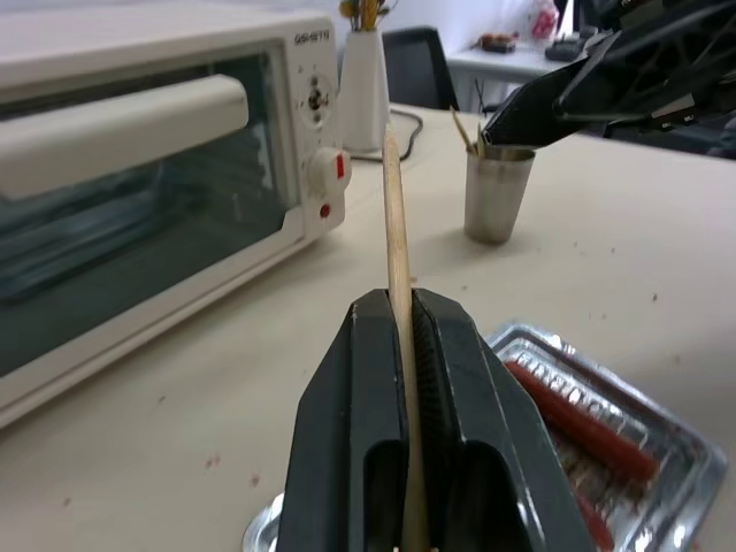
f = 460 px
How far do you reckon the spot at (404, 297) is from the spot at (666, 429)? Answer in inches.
9.8
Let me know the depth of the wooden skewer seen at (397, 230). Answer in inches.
4.4
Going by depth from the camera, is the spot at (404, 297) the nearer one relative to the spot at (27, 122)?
Yes
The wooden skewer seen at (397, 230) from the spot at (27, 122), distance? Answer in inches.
7.0
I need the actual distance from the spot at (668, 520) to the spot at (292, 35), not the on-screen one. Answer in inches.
14.0
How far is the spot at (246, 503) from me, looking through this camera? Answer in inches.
9.4
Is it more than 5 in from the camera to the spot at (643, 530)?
Yes
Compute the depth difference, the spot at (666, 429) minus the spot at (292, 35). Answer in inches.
-1.6
